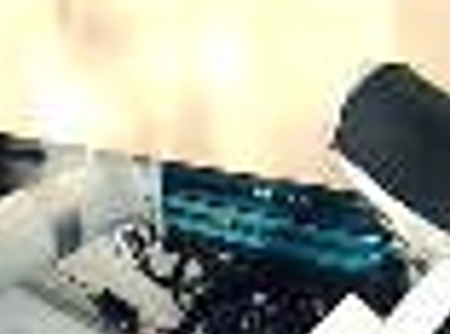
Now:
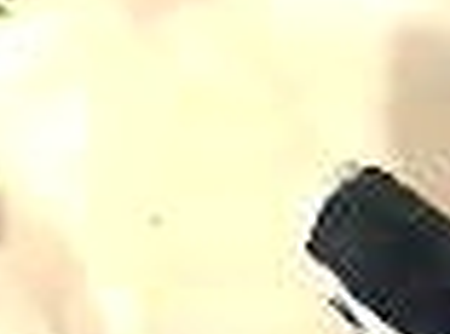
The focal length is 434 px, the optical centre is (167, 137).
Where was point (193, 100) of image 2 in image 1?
out of view
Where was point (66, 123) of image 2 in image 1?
out of view
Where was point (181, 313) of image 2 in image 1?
out of view
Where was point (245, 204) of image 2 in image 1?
out of view
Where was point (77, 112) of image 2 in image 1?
out of view
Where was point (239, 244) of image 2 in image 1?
out of view
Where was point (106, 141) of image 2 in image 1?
out of view
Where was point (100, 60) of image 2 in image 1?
out of view
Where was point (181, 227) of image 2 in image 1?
out of view
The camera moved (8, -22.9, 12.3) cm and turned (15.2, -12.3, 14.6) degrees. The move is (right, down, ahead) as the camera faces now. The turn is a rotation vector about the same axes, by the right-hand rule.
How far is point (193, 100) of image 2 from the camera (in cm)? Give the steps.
Match in image 1: out of view, so can't triangulate
Estimated depth ≈ 23.5 cm
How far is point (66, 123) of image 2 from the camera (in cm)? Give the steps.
Match in image 1: out of view, so can't triangulate
Estimated depth ≈ 33.1 cm
